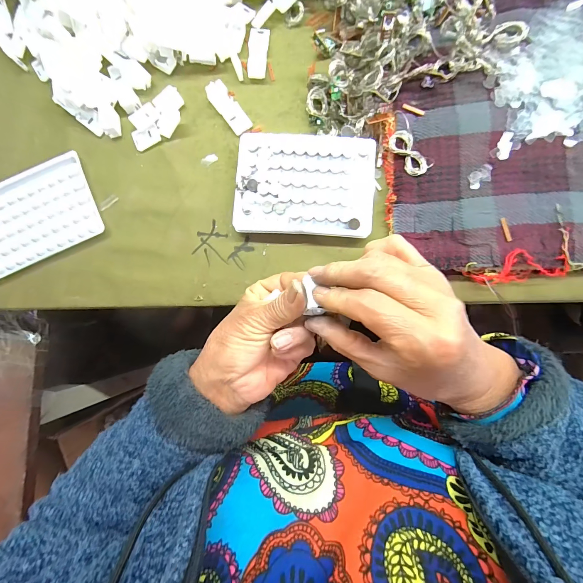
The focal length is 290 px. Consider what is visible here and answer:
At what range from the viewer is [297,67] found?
309 millimetres

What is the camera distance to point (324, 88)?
28.9cm

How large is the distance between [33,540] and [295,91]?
1.482 feet

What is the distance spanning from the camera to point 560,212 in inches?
10.49

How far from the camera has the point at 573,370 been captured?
37.86 inches

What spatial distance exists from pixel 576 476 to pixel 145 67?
517 millimetres

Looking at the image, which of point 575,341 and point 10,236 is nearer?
point 10,236

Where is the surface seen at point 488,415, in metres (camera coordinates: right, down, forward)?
(0.130, 0.082, 0.194)

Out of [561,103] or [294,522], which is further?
[561,103]

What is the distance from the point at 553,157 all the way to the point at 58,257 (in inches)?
19.22

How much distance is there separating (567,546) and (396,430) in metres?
0.107

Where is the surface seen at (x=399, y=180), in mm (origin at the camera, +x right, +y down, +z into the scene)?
(102, -105, 278)

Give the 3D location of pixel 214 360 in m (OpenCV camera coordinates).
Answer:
(-0.056, 0.050, 0.215)

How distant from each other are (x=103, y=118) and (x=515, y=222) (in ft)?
1.359

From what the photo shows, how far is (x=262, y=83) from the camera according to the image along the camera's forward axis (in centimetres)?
31.0

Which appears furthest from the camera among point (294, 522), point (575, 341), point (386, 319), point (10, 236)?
point (575, 341)

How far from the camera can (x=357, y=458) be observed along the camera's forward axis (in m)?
0.220

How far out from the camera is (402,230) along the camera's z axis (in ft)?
0.898

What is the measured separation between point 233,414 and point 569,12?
1.553ft

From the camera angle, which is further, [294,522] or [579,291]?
[579,291]

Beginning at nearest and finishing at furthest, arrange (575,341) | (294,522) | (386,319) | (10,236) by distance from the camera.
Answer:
1. (386,319)
2. (294,522)
3. (10,236)
4. (575,341)

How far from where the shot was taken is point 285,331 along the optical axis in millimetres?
213

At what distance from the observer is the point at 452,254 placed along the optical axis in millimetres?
265
